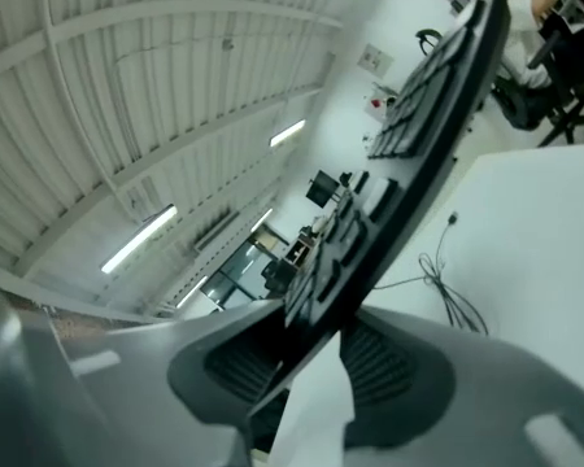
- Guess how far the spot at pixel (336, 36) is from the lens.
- Somewhere near 2.6 meters.
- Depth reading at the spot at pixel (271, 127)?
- The spot at pixel (271, 127) sits about 3.8 meters away.
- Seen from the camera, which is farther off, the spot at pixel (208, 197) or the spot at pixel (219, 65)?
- The spot at pixel (208, 197) is farther.
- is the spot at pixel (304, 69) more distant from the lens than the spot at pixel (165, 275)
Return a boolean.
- False
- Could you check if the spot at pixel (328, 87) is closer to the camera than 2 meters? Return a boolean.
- False
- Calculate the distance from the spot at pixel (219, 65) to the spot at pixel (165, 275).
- Roughly 4.2 meters in a straight line.
